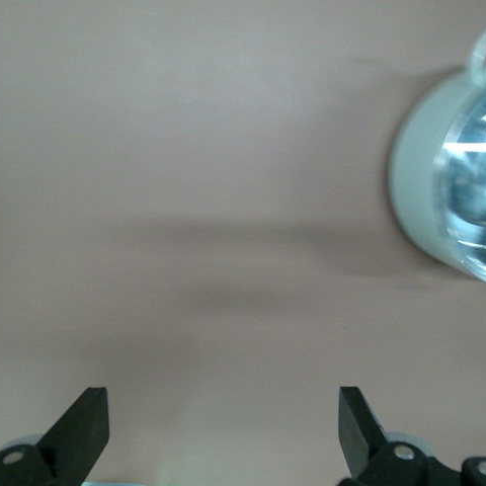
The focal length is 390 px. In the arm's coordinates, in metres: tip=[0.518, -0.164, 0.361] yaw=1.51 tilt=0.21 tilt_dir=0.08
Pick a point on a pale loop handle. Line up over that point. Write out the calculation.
Pale loop handle: at (481, 75)
Where the gripper would land: (232, 213)
Gap right in the picture ≈ 0.256 m
Gap up in the picture ≈ 0.156 m
Picture right, in the arm's axes = (cos(yaw), sin(yaw)) = (cos(1.51), sin(1.51)) = (0.061, 0.998)
Picture up, in the arm's axes = (-sin(yaw), cos(yaw)) = (-0.998, 0.061)
Move = gap right × picture right + gap up × picture up = 0.256 × (0.061, 0.998) + 0.156 × (-0.998, 0.061) = (-0.140, 0.265) m
Goal = tip + move = (0.518, -0.164) + (-0.140, 0.265) = (0.378, 0.101) m
Distance to move = √((-0.140)² + 0.265²) = 0.300 m
Lined up already (within 0.02 m)? 0.300 ≥ 0.02, so no
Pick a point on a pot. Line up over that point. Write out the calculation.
Pot: at (479, 172)
Where the gripper would land: (232, 213)
Gap right in the picture ≈ 0.297 m
Gap up in the picture ≈ 0.054 m
Picture right, in the arm's axes = (cos(yaw), sin(yaw)) = (cos(1.51), sin(1.51)) = (0.061, 0.998)
Picture up, in the arm's axes = (-sin(yaw), cos(yaw)) = (-0.998, 0.061)
Move = gap right × picture right + gap up × picture up = 0.297 × (0.061, 0.998) + 0.054 × (-0.998, 0.061) = (-0.036, 0.300) m
Goal = tip + move = (0.518, -0.164) + (-0.036, 0.300) = (0.482, 0.136) m
Distance to move = √((-0.036)² + 0.300²) = 0.302 m
Lined up already (within 0.02 m)? 0.302 ≥ 0.02, so no
